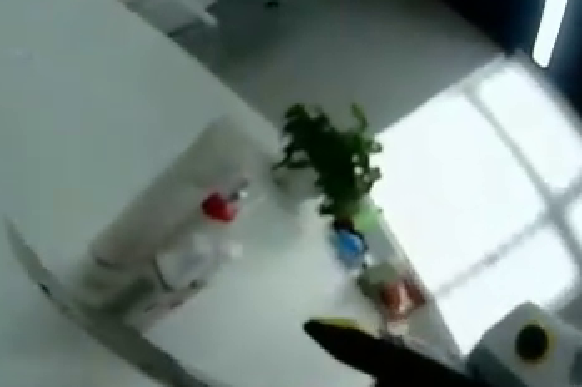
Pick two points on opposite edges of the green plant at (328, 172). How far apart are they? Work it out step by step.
Physical size ~ 30.2 cm
Opposite edges: (328, 117), (328, 214)
Size in the image = 214 - 117 = 97 px
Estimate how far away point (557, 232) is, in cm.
191.7
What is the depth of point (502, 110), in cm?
213.6
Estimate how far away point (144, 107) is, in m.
0.575
